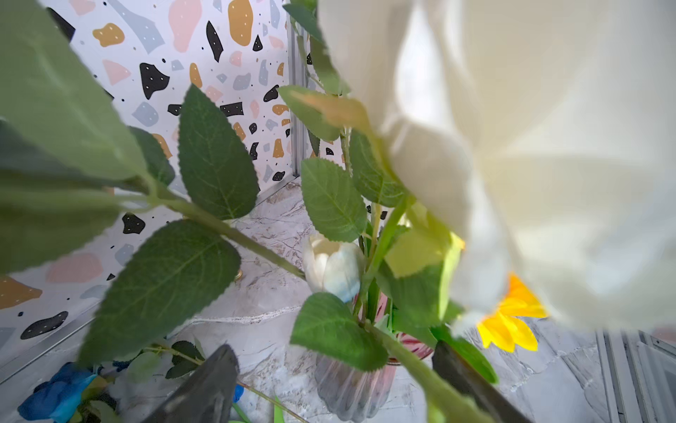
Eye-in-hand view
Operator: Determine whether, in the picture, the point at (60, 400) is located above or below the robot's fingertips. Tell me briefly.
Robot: In the picture, the point at (60, 400) is below the robot's fingertips.
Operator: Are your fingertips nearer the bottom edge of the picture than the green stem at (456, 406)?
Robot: No.
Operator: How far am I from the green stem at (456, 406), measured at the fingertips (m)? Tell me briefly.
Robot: Measured at the fingertips, my distance to the green stem at (456, 406) is 0.045 m.
